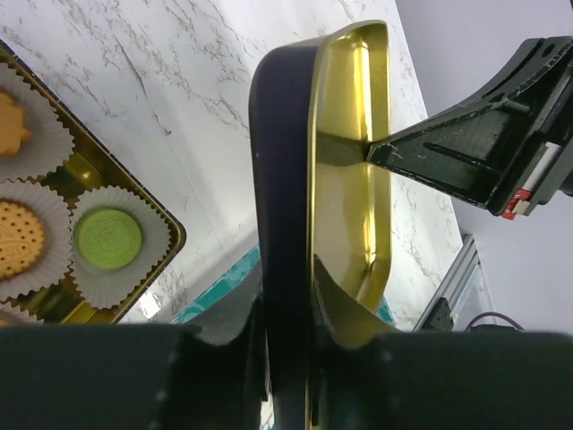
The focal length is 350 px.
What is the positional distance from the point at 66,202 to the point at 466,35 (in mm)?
666

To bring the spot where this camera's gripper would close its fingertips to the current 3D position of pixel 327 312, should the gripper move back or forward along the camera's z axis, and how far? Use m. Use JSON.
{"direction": "back", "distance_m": 0.065}

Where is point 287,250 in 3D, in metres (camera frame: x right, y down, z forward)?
(-0.001, 0.009, 0.098)

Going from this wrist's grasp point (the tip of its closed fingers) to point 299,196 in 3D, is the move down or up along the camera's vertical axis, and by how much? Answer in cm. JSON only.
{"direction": "up", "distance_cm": 2.4}

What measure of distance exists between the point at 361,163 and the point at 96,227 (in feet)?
0.641

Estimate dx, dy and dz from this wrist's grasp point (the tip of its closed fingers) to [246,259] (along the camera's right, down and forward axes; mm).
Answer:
(-44, 25, 208)

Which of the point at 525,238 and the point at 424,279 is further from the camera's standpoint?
the point at 525,238

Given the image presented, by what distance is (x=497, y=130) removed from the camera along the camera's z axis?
0.207 meters

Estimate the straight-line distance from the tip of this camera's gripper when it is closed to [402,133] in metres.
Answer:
0.132

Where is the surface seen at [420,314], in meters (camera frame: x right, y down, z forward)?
(0.223, 0.171, 0.606)

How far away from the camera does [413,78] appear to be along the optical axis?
0.642 meters

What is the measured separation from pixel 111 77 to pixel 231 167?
12.9 centimetres

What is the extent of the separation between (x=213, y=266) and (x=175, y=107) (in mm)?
151

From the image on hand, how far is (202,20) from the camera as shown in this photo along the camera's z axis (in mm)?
341

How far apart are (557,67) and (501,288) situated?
2.502 ft

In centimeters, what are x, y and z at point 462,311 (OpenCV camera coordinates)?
(35.6, 19.8, 72.6)

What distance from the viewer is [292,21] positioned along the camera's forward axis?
0.428 m

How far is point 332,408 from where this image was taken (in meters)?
0.066

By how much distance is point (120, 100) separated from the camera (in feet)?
0.931

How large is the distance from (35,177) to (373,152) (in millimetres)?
213

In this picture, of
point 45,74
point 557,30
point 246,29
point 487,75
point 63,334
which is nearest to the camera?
point 63,334

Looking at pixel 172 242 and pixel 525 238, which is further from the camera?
pixel 525 238

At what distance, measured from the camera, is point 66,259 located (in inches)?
8.80

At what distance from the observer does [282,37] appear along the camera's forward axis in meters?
0.416

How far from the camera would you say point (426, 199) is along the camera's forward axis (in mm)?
647

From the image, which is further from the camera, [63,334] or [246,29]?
[246,29]

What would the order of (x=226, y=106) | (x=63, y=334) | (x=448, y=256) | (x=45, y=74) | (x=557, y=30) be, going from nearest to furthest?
(x=63, y=334) → (x=45, y=74) → (x=226, y=106) → (x=557, y=30) → (x=448, y=256)
